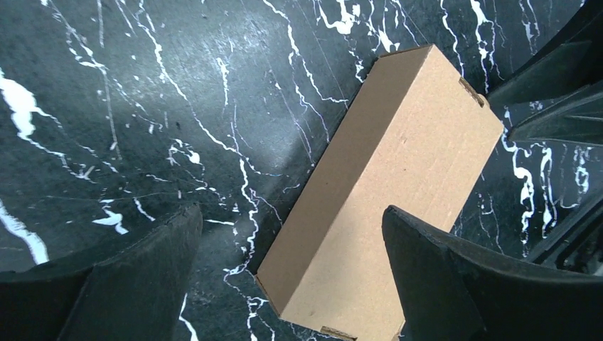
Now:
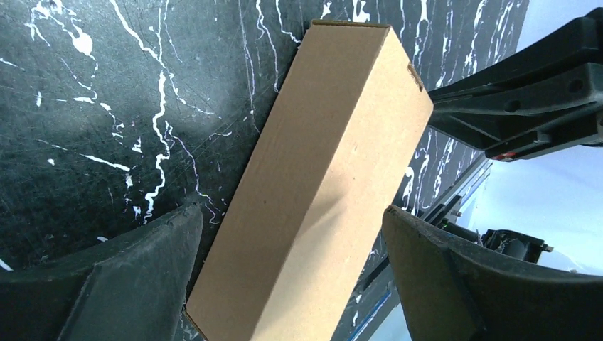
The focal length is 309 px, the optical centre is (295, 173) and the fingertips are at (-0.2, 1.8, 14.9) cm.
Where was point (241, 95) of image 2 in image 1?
[300, 155]
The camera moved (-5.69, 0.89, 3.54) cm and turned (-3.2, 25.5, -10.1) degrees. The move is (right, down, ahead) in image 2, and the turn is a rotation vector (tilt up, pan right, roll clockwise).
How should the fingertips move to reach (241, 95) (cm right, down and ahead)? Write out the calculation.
Same point in image 1: (300, 155)
Lens distortion: small
Without the rotation = (300, 155) rotated by (3.2, -25.5, 10.1) degrees = (159, 123)
Disparity in x = 159 − 241 = -82 px
Pixels from centre = 159 − 295 = -136 px
Depth = (focal length × move right − pixels from centre × move ahead) / disparity = (309 × (-5.69) − (-136) × 3.54) / (-82) = (-1758.21 − (-481.44)) / (-82) = -1276.77 / (-82) = 15.6 cm
Right of the camera = (x − centre x) × depth / focal length = (241 − 295) × 15.6 / 309 = -2.7 cm
Down from the camera = (y − centre y) × depth / focal length = (95 − 173) × 15.6 / 309 = -3.9 cm
Offset = (right, down, depth) − fingertips = (-2.7, -3.9, 15.6) − (-0.2, 1.8, 14.9) = (-2.5, -5.7, 0.7) cm
Between the fingers? no
